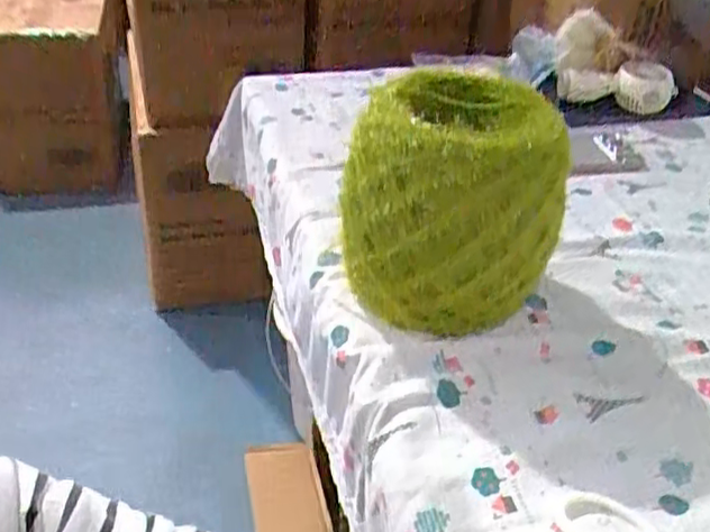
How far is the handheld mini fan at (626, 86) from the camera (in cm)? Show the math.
Endpoints: (556, 88), (676, 88)
Physical size ≈ 14.0 cm
Size in the image = 676 - 556 = 120 px
Focal length ≈ 760 px
Depth = focal length · physical size / size in the image = 760 · 14.0 / 120 = 88.7 cm
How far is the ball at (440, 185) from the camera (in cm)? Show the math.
Endpoints: (454, 69), (454, 336)
Physical size ≈ 19.7 cm
Size in the image = 336 - 69 = 267 px
Depth = focal length · physical size / size in the image = 760 · 19.7 / 267 = 56.1 cm
